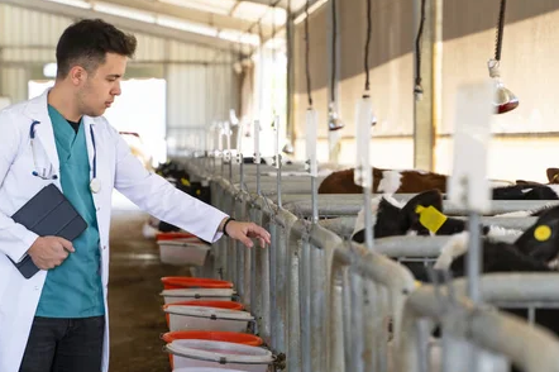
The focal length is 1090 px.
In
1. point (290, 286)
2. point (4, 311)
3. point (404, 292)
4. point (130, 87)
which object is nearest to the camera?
point (404, 292)

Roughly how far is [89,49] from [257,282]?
2011 millimetres

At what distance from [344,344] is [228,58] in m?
25.7

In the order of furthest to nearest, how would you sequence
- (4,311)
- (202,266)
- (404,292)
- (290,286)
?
(202,266) → (290,286) → (4,311) → (404,292)

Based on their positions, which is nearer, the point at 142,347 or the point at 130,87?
the point at 142,347

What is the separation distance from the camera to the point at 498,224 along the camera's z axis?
11.5 ft

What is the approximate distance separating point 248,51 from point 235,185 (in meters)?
19.0

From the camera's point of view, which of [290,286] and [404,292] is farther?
[290,286]

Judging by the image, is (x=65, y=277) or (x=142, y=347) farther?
(x=142, y=347)

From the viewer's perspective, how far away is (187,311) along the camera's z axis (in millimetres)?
4502

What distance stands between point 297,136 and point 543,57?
1150 cm

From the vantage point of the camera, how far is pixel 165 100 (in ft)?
93.4

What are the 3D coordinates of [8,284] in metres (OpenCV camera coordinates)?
(-0.80, 0.29, 3.18)

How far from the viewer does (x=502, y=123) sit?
7.71 meters

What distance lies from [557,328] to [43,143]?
1.63m

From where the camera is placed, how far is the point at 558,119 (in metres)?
6.64

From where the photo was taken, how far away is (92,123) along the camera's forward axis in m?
3.46

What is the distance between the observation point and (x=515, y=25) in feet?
24.3

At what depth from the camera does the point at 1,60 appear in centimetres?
2727

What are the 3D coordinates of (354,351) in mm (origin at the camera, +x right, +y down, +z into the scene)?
(175, 384, 2539)

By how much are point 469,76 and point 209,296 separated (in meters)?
3.91

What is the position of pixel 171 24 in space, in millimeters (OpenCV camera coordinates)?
(-2592, -3865, 26073)

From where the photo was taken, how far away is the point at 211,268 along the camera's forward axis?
8514 millimetres
